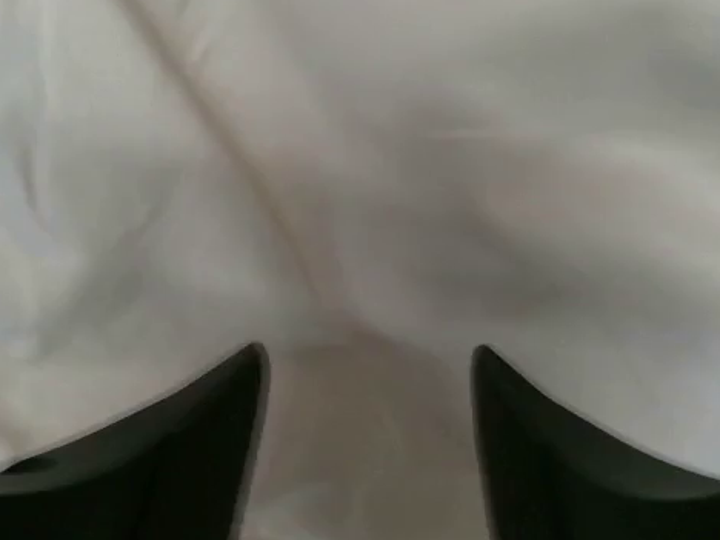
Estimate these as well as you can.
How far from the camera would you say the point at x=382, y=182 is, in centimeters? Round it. 13 cm
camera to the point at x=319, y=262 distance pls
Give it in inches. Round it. 6 in
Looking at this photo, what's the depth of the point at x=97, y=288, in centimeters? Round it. 15 cm
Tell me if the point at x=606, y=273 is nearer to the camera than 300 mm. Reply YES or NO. YES
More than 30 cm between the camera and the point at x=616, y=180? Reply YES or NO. NO
